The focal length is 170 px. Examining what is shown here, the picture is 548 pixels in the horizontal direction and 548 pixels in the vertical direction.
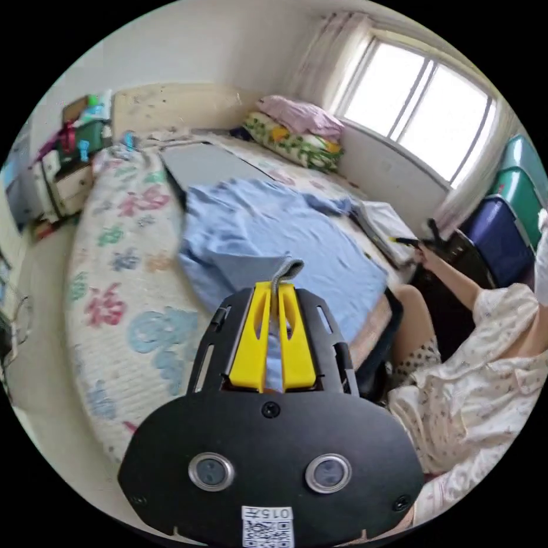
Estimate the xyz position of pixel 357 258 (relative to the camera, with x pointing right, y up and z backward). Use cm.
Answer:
(53.2, 10.2, -96.7)

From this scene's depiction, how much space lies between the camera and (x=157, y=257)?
0.61 metres

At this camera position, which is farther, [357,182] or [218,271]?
[357,182]

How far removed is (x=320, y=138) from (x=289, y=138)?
0.49m

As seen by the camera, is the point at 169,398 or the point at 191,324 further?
the point at 191,324

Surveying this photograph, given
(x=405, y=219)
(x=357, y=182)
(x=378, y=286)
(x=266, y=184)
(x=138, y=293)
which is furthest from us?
(x=357, y=182)

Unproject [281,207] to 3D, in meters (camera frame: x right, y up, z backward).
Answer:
(0.049, 0.440, -1.039)

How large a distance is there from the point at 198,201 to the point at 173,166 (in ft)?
2.45

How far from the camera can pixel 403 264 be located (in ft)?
3.75

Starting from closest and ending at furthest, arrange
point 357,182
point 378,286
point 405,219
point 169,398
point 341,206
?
point 169,398 → point 378,286 → point 341,206 → point 405,219 → point 357,182

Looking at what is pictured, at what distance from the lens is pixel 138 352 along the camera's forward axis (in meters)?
0.39

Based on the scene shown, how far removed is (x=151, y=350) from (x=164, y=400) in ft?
0.54

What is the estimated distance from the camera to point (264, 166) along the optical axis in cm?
161.4

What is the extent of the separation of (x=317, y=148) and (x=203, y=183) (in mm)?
1907

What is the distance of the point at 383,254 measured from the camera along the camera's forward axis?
3.943 ft

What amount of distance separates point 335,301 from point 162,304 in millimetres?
702

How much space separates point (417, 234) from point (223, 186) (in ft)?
8.76

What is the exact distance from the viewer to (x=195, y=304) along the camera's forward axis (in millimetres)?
556

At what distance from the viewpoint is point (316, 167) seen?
7.394ft

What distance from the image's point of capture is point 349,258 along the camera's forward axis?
0.93m

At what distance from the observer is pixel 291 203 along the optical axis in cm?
107.6

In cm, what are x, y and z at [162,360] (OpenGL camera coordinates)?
(-34.9, -26.9, -40.3)

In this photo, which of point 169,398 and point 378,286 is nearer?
point 169,398
